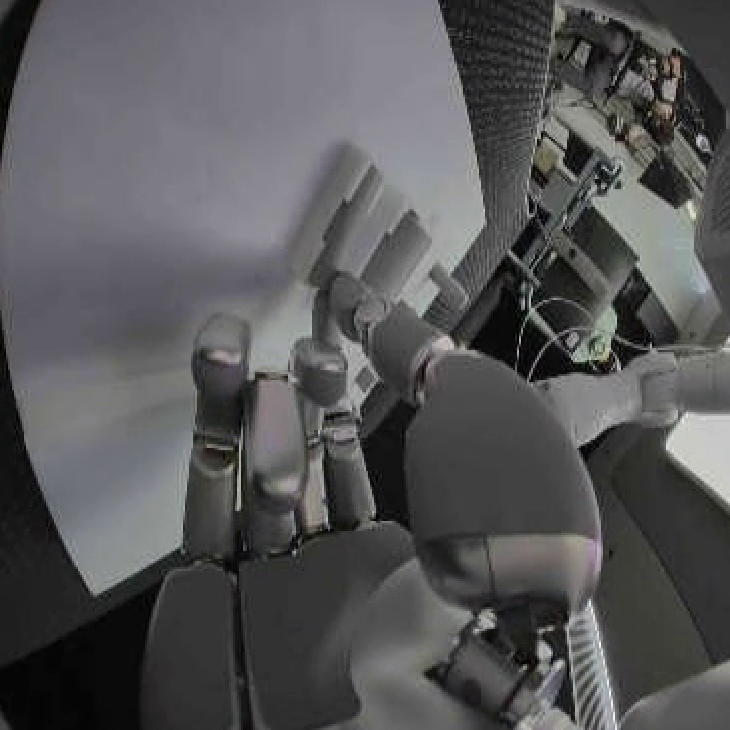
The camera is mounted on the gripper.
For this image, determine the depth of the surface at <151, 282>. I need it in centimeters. approx. 7.5 centimeters
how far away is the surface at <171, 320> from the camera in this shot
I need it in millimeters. approx. 91 millimeters
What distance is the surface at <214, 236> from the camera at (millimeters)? approx. 85 millimeters
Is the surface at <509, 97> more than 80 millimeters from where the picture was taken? yes
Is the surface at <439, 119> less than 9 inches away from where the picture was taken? yes
